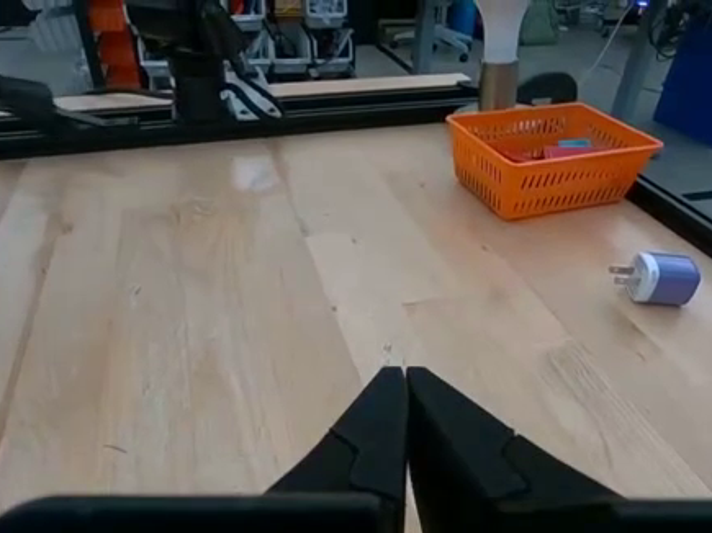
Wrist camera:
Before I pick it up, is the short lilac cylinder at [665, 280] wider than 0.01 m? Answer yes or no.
Yes.
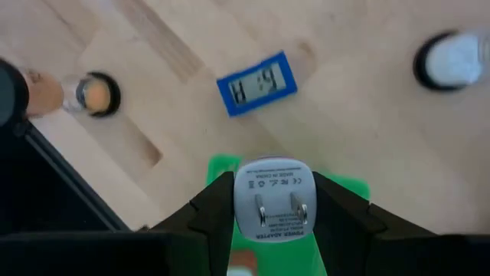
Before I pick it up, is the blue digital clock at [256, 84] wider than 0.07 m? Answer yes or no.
No.
